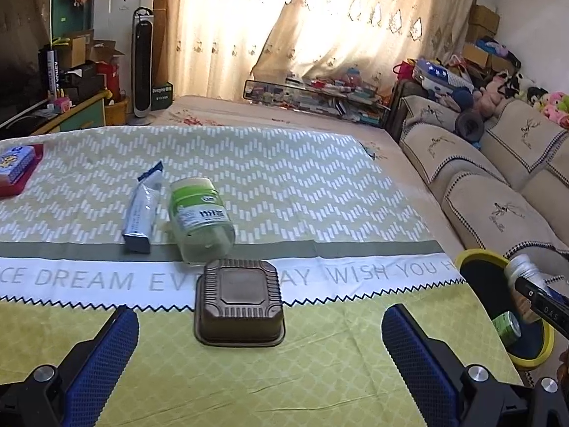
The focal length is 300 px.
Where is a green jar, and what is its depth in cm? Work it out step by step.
Pixel: (200, 218)
Opposite edges: (172, 230), (225, 209)
Apparent size = √((225 - 172)² + (230 - 209)²) = 57 px
Actual size ≈ 4.8 cm
Depth = focal length · actual size / apparent size = 300 · 4.8 / 57 = 25.3 cm
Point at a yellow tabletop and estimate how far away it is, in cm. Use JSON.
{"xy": [209, 419], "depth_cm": 16.1}
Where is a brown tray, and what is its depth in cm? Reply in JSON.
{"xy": [239, 311], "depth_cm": 19.9}
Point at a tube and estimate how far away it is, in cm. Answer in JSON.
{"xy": [141, 213], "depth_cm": 27.0}
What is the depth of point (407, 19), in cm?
201.6
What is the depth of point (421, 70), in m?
1.912
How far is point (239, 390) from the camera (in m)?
0.180
